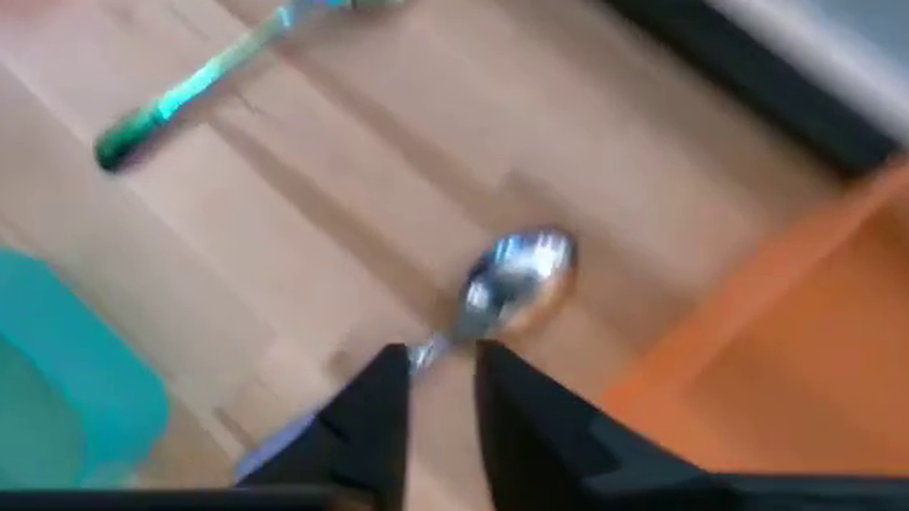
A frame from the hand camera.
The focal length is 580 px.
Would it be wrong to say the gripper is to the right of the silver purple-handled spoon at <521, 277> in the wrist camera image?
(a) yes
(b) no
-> a
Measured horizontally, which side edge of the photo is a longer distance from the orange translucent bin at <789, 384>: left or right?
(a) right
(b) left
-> b
